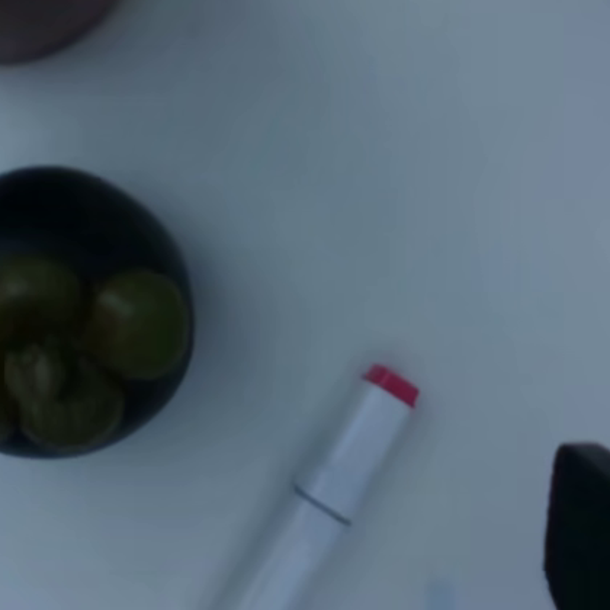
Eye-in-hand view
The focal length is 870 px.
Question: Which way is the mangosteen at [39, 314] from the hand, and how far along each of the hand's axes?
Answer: Left: 3.4 centimetres; up: 0.1 centimetres; forward: 5.7 centimetres.

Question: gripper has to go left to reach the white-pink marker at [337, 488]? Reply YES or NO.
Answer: NO.

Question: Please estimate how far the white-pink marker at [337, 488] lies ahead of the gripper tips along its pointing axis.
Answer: 9.9 centimetres.

